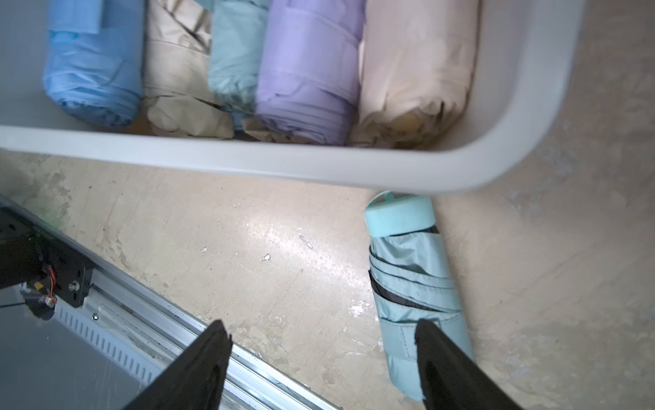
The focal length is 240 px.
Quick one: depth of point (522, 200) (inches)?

About 7.8 in

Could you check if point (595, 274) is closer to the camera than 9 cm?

Nope

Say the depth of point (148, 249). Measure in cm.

About 30.4 cm

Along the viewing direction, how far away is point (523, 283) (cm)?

About 20.5 cm

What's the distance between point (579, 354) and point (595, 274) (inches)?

About 2.5 in

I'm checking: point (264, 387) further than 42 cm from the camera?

Nope

